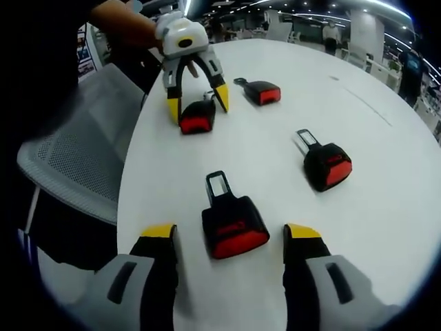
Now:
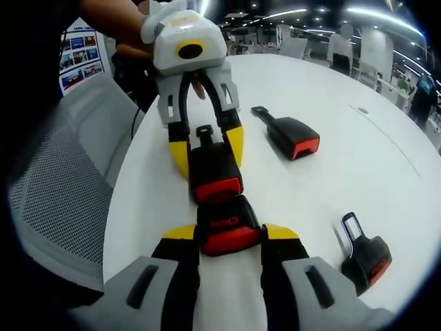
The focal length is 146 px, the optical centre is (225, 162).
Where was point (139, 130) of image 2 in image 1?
[145, 105]
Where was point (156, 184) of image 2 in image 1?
[165, 130]
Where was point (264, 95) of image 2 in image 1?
[245, 71]
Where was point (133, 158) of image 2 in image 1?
[144, 121]
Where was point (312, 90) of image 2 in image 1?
[289, 65]
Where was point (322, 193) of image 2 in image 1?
[284, 122]
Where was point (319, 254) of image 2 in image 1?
[283, 155]
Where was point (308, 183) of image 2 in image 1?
[272, 117]
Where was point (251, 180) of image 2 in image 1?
[232, 117]
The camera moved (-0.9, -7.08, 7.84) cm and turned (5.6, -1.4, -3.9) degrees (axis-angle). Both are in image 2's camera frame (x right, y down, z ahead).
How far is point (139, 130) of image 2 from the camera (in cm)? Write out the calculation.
Match in image 1: (145, 105)
Lens distortion: too large to triangulate
Estimated depth ≈ 30.3 cm
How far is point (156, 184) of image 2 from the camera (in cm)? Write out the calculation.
Match in image 1: (165, 130)
Lens distortion: too large to triangulate
Estimated depth ≈ 17.7 cm
